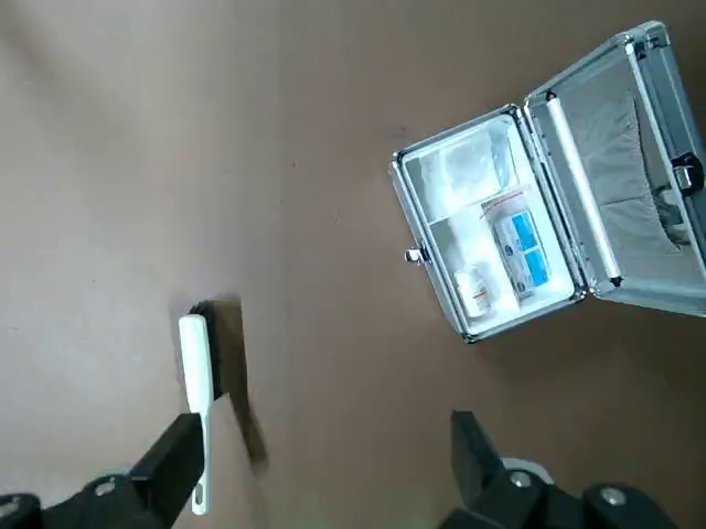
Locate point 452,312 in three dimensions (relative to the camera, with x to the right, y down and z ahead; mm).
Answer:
(122, 57, 528)

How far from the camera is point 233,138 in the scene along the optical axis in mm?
617

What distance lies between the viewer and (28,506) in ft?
0.30

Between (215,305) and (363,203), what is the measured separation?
10.64 inches

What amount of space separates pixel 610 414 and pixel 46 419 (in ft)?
2.88

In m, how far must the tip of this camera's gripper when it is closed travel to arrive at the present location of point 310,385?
0.52

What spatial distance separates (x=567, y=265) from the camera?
1.683 feet

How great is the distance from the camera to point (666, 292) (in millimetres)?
423

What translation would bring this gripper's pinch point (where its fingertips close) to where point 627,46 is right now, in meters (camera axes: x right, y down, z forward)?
(0.223, -0.228, 0.178)

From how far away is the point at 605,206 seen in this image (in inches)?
18.27

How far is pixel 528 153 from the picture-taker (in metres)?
0.50

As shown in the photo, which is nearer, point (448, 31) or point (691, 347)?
point (448, 31)

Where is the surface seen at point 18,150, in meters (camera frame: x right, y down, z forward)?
(-0.497, -0.172, 0.626)

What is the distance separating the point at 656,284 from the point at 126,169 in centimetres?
69.5

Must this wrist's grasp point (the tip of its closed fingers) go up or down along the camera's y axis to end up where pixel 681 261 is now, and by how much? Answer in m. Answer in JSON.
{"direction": "up", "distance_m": 0.059}

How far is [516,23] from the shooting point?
1.938 feet

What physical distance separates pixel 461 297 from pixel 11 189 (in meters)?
0.67

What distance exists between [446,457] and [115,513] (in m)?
0.65

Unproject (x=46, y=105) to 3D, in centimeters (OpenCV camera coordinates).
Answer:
(-44.9, -23.6, 61.8)

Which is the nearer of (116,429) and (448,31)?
(448,31)

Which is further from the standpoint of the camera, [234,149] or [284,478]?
[284,478]

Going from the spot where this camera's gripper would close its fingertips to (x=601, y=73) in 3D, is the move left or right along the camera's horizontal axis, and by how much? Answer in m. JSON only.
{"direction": "right", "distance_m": 0.232}

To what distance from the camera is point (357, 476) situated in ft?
2.19

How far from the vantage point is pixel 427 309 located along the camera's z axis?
63.7 cm

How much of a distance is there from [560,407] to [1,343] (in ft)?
2.85
